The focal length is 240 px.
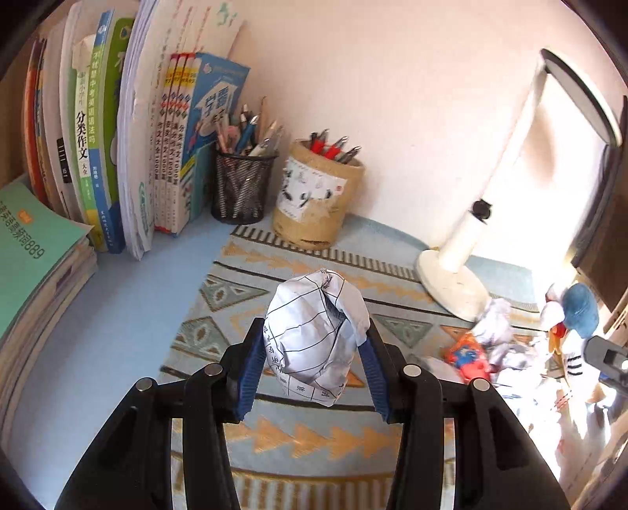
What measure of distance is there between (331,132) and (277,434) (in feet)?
1.205

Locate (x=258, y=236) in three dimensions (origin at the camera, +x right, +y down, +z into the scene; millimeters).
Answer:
(-69, -32, 308)

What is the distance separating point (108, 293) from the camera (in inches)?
6.64

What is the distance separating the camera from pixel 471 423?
50mm

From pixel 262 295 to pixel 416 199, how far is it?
30.3cm

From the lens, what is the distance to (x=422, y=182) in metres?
0.355

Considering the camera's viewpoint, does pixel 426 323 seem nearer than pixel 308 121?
Yes

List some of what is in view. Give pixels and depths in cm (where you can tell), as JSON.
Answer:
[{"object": "mesh pen cup", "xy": [241, 188]}, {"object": "bamboo pen holder", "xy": [314, 203], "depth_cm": 27.7}, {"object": "patterned mat", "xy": [243, 290], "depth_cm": 23.1}]

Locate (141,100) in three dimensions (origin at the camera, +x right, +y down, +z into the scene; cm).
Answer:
(-13.9, -13.3, 12.7)

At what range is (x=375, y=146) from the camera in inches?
12.98

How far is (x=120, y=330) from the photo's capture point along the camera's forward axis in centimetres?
14.9

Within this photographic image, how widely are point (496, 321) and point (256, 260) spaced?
1.003 feet

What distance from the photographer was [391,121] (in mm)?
303

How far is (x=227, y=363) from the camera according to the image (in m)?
0.081

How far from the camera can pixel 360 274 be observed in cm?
30.8

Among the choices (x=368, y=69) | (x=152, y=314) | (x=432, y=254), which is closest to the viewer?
(x=152, y=314)

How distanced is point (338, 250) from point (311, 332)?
247 mm

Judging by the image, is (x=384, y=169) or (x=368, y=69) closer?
(x=368, y=69)
